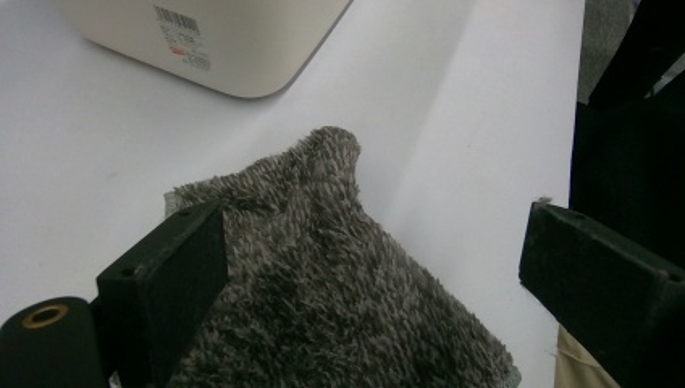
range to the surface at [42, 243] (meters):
0.18
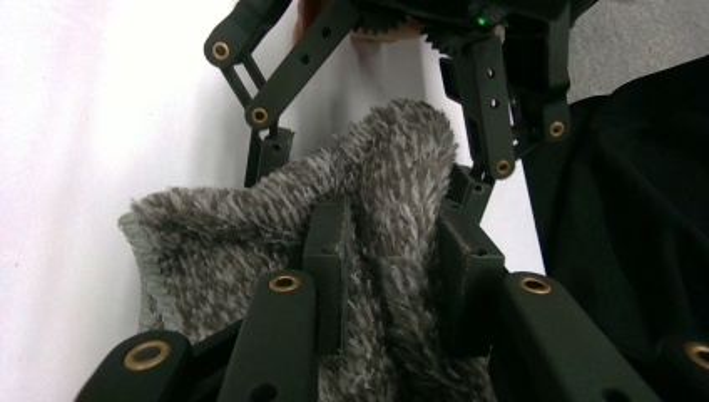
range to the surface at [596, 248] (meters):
0.26
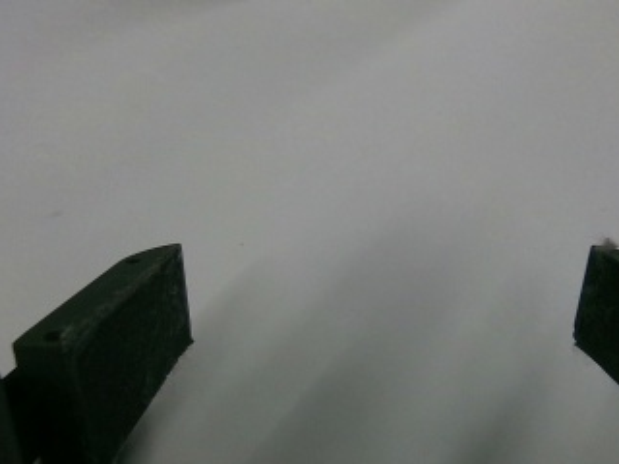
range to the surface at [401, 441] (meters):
0.12
